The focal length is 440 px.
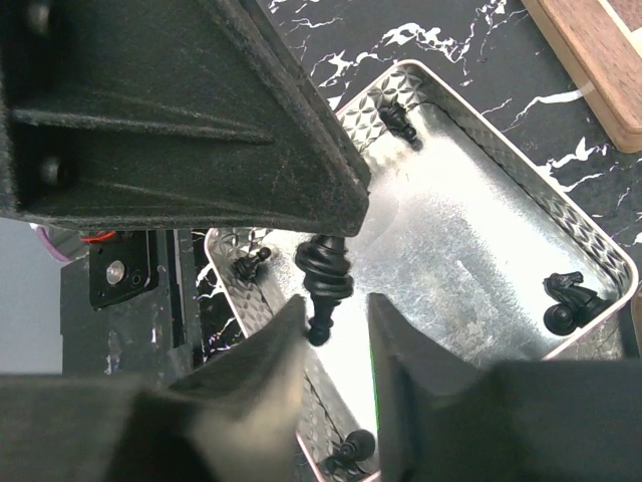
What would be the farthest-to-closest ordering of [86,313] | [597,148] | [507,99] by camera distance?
[86,313] → [507,99] → [597,148]

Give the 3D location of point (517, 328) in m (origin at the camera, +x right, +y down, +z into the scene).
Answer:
(0.103, 0.046, 0.223)

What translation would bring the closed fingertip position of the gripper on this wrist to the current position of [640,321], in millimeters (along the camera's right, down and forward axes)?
(135, 15, 33)

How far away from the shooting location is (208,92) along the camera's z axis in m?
0.09

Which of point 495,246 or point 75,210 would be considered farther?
point 495,246

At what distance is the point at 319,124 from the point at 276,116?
1.1 cm

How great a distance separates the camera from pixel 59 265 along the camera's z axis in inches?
16.45

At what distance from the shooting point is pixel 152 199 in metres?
0.10

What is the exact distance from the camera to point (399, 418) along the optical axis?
72 millimetres

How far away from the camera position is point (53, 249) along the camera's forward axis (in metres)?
0.43

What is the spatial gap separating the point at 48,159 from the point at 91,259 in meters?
0.33

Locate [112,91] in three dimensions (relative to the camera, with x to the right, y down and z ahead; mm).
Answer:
(-42, -30, 91)

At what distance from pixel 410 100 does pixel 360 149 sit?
0.04 metres

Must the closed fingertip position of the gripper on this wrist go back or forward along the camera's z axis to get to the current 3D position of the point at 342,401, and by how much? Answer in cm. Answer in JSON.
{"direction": "forward", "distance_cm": 10.8}

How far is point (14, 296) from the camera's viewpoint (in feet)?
1.44

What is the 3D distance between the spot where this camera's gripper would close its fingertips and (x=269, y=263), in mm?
162

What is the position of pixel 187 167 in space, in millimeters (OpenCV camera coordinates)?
(-31, -17, 102)

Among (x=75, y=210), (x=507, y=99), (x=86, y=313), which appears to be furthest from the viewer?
(x=86, y=313)

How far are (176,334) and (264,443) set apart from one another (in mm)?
292

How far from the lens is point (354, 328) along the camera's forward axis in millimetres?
265

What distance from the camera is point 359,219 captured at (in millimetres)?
117

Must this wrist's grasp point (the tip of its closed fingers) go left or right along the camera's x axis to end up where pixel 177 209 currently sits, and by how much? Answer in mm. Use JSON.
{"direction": "left", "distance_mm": 39}

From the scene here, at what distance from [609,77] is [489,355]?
157 mm

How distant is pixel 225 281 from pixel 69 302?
21.4cm

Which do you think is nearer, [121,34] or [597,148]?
[121,34]

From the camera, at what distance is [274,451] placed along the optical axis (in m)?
0.08
